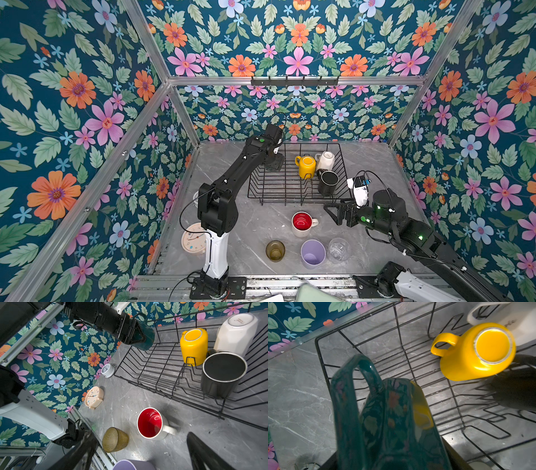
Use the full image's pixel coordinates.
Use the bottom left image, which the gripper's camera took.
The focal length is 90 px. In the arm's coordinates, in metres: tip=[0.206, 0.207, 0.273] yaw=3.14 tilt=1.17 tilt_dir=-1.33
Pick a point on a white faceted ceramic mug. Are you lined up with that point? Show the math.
White faceted ceramic mug: at (240, 320)
Going straight down, the gripper lands at: (183, 449)
Error right in the image ≈ 0.221 m
Error up in the image ≈ 0.235 m
Image right, in the arm's axes = (cos(yaw), sin(yaw)) = (cos(3.14), sin(3.14)) = (-1.000, 0.002)
Image up, in the arm's axes = (-sin(yaw), cos(yaw)) = (-0.002, -1.000)
Move = error right × image right + error up × image up = 0.221 × (-1.000, 0.002) + 0.235 × (-0.002, -1.000) = (-0.221, -0.235) m
Target = tip + move = (0.206, 0.207) + (-0.221, -0.235) = (-0.015, -0.028) m
Length of the move = √((-0.221)² + (-0.235)²) = 0.323 m
Lined up (within 0.02 m)? 0.323 ≥ 0.02, so no
